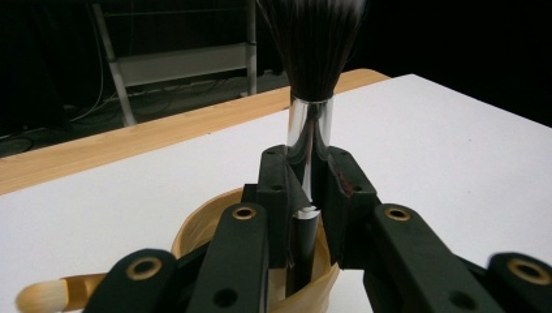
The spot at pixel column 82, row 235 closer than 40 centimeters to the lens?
yes
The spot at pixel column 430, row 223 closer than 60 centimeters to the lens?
yes
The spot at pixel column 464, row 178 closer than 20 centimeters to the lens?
no
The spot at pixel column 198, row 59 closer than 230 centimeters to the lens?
yes
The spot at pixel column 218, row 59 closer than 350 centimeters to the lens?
yes
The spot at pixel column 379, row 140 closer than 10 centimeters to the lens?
no
